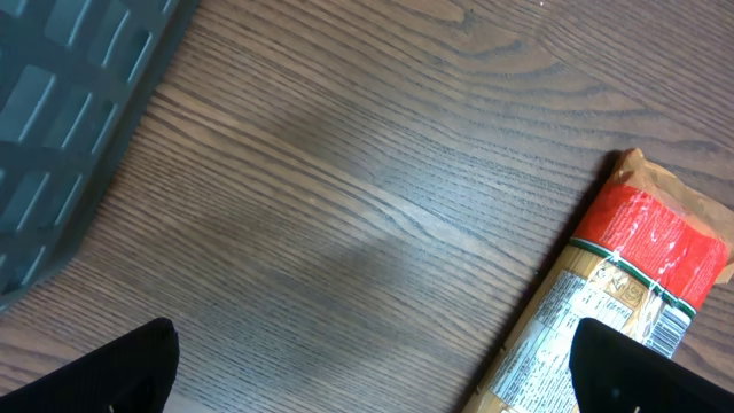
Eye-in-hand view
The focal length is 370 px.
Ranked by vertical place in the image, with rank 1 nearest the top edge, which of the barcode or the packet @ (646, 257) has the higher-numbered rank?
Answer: The barcode
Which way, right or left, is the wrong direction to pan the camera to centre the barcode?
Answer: Left
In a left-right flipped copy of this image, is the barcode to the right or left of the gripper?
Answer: Left
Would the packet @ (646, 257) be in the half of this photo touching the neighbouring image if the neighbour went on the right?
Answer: Yes
